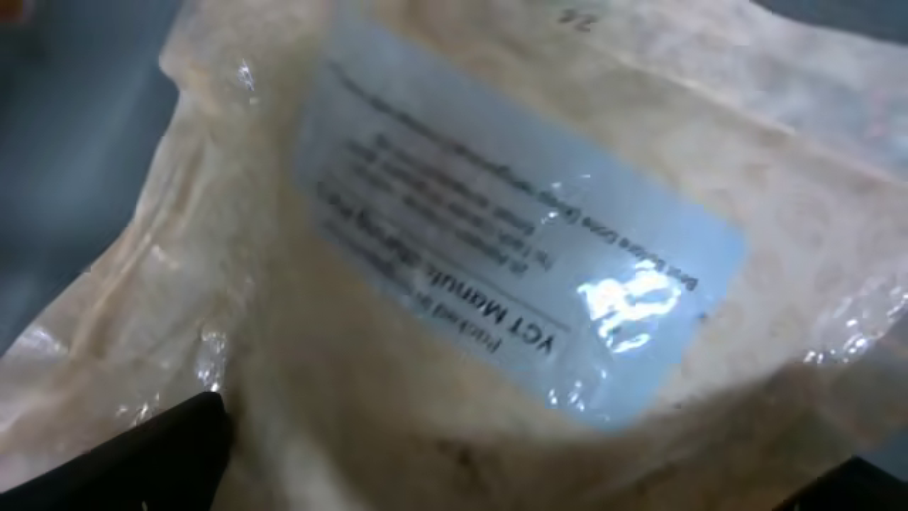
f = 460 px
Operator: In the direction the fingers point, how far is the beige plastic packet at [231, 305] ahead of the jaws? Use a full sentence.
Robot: Along the tool axis, the beige plastic packet at [231, 305] sits beyond the tool tip by 1.6 centimeters.
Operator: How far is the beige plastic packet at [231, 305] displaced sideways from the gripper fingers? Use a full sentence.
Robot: The left/right displacement of the beige plastic packet at [231, 305] relative to the tool tip is 4.9 centimeters left.
